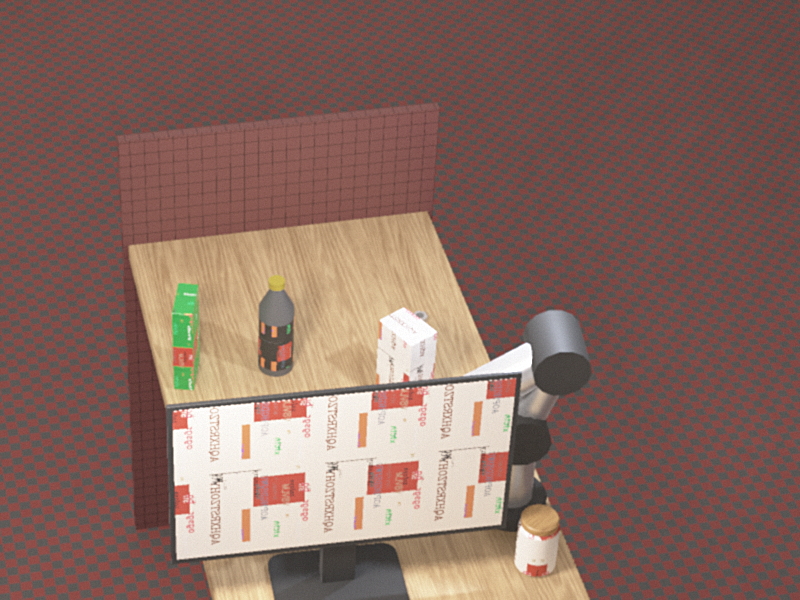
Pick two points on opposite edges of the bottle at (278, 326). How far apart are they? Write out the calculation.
Actual size ≈ 6.3 cm
Endpoints: (258, 326), (293, 326)
Size in the image = 293 - 258 = 35 px
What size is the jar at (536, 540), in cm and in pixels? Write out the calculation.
Actual size ≈ 12.0 cm
Endpoints: (533, 575), (541, 505)
Size in the image = √((541 - 533)² + (575 - 505)²) = 70 px
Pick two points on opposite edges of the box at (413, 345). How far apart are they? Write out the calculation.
Actual size ≈ 10.6 cm
Endpoints: (378, 344), (435, 347)
Size in the image = √((435 - 378)² + (347 - 344)²) = 57 px
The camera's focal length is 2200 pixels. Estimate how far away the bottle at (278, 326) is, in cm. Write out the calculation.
Depth = focal length · actual size / size in the image = 2200 · 6.3 / 35 = 396.0 cm
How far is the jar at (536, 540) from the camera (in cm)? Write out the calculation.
Depth = focal length · actual size / size in the image = 2200 · 12.0 / 70 = 377.1 cm
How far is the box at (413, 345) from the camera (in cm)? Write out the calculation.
Depth = focal length · actual size / size in the image = 2200 · 10.6 / 57 = 409.1 cm
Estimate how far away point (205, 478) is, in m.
3.427
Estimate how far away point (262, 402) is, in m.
3.349
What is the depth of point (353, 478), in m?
3.490
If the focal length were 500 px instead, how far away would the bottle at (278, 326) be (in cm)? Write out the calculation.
Depth = focal length · actual size / size in the image = 500 · 6.3 / 35 = 90.0 cm
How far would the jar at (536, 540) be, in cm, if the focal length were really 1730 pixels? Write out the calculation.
Depth = focal length · actual size / size in the image = 1730 · 12.0 / 70 = 296.6 cm
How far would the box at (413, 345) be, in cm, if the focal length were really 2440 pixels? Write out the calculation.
Depth = focal length · actual size / size in the image = 2440 · 10.6 / 57 = 453.8 cm
